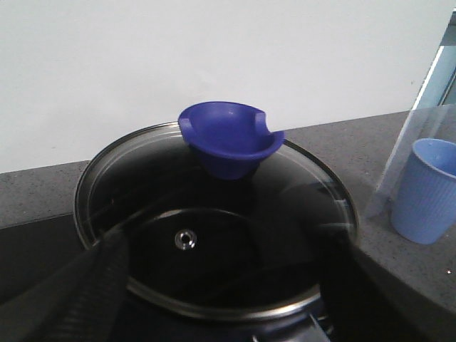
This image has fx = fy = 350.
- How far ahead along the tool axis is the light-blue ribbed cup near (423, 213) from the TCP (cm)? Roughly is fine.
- 24 cm.
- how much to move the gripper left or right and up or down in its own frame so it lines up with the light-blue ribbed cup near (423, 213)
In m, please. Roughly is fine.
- Go 0.22 m to the right and 0.12 m down.
